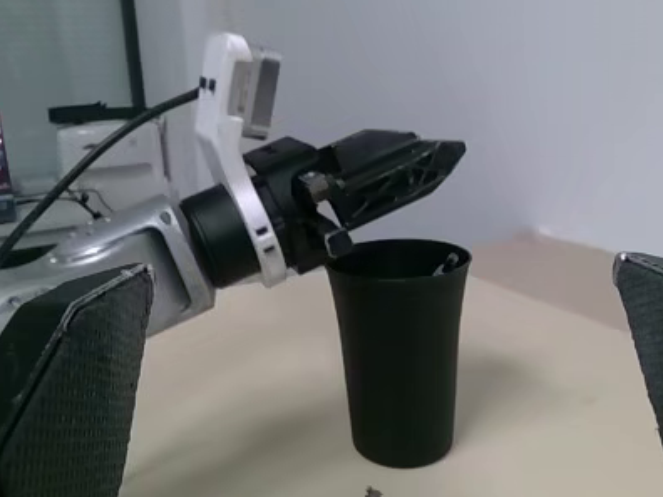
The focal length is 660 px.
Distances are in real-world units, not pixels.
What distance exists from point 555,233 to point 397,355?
1.709 ft

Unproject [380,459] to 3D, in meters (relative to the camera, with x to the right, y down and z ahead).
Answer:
(0.028, 0.120, 0.376)

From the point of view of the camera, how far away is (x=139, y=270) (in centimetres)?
9.8

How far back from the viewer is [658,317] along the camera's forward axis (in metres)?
0.09

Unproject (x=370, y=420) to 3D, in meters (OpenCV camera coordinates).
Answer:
(0.022, 0.096, 0.370)

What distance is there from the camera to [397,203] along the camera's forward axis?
337 millimetres

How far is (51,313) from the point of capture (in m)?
0.07

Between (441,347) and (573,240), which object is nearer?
(441,347)

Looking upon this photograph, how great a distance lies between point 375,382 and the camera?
35.7 centimetres

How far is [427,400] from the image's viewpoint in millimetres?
362

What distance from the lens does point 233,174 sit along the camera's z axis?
0.977 feet

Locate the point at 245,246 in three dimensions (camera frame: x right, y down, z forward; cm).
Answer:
(-3.9, -0.1, 30.2)

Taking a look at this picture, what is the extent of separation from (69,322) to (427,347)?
11.43 inches

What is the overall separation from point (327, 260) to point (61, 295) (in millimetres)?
250

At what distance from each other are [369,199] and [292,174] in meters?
0.04

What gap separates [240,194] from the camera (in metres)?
0.30

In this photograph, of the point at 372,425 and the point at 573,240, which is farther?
the point at 573,240

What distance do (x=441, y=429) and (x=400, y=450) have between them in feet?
0.09

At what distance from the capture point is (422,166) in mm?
333

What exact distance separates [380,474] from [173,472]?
0.391ft
